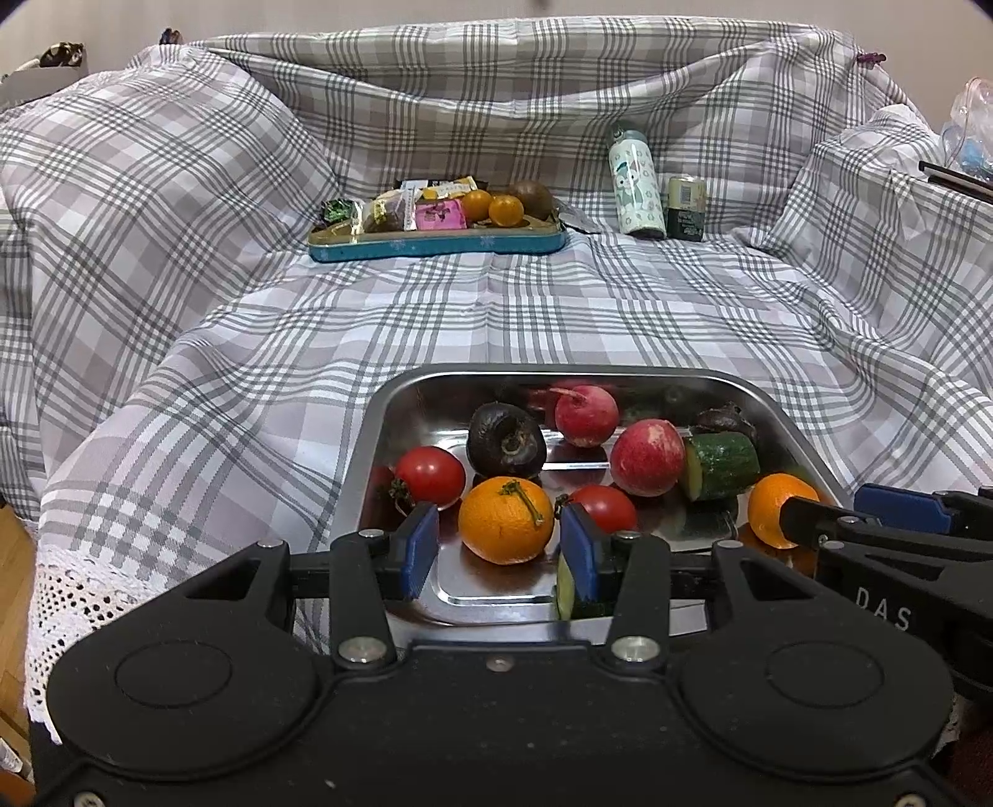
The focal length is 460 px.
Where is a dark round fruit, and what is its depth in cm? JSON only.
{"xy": [506, 439], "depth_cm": 23.5}
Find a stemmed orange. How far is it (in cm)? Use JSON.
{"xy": [506, 520], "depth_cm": 18.8}
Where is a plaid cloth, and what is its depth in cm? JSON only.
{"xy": [497, 323], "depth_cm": 35.4}
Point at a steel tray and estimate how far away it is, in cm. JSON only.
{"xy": [367, 435], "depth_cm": 22.5}
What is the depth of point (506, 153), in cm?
62.2
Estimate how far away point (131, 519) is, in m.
0.116
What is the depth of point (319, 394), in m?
0.271
